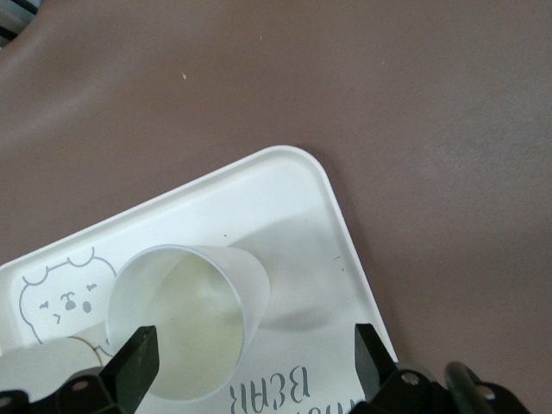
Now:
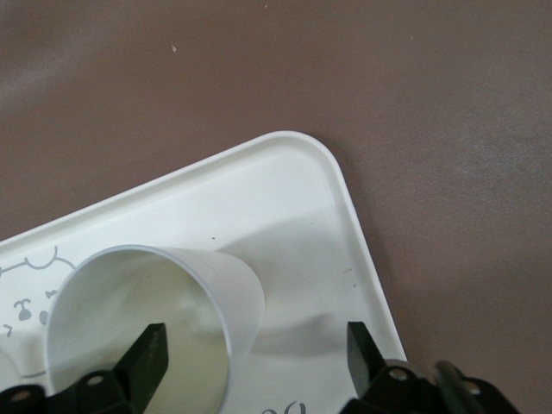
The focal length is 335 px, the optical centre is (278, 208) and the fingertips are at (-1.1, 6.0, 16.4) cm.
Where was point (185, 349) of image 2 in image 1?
[206, 327]
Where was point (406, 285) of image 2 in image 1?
[384, 267]
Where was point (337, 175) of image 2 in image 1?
[324, 181]
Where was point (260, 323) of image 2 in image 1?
[266, 304]
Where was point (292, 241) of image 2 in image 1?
[290, 235]
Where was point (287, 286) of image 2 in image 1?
[288, 273]
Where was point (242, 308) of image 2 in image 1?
[251, 290]
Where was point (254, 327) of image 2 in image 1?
[261, 308]
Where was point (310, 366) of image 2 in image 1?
[309, 337]
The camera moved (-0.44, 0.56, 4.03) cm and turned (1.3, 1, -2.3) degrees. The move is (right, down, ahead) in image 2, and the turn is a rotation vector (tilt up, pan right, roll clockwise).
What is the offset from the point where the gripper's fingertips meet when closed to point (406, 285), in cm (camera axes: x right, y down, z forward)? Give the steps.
In image 1: (384, 267)
Lens distortion: small
Corrected for the turn = (384, 267) rotated by (-1.3, -1, 2.3) degrees = (375, 279)
Shift in x = 375 - 406 = -31 px
Pixels from centre = 375 - 278 = 97 px
Depth = (focal length * move right - pixels from centre * move ahead) / shift = (335 * (-0.44) - 97 * 4.03) / (-31) = (-147.4 - 390.91) / (-31) = -538.31 / (-31) = 17.4 cm
Right of the camera = (x - centre x) * depth / focal length = (406 - 278) * 17.4 / 335 = 6.6 cm
Down from the camera = (y - centre y) * depth / focal length = (285 - 208) * 17.4 / 335 = 4.0 cm
Offset = (right, down, depth) - fingertips = (6.6, 4.0, 17.4) - (-1.1, 6.0, 16.4) = (7.7, -2.0, 1.0) cm
Between the fingers? no
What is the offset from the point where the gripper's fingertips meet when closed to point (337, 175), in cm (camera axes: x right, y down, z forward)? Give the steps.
In image 1: (324, 181)
Lens distortion: small
Corrected for the turn = (324, 181) rotated by (-1.3, -1, 2.3) degrees = (319, 190)
Shift in x = 319 - 337 = -18 px
Pixels from centre = 319 - 278 = 41 px
Depth = (focal length * move right - pixels from centre * move ahead) / shift = (335 * (-0.44) - 41 * 4.03) / (-18) = (-147.4 - 165.23) / (-18) = -312.63 / (-18) = 17.4 cm
Right of the camera = (x - centre x) * depth / focal length = (337 - 278) * 17.4 / 335 = 3.1 cm
Down from the camera = (y - centre y) * depth / focal length = (175 - 208) * 17.4 / 335 = -1.7 cm
Offset = (right, down, depth) - fingertips = (3.1, -1.7, 17.4) - (-1.1, 6.0, 16.4) = (4.2, -7.7, 1.0) cm
Between the fingers? no
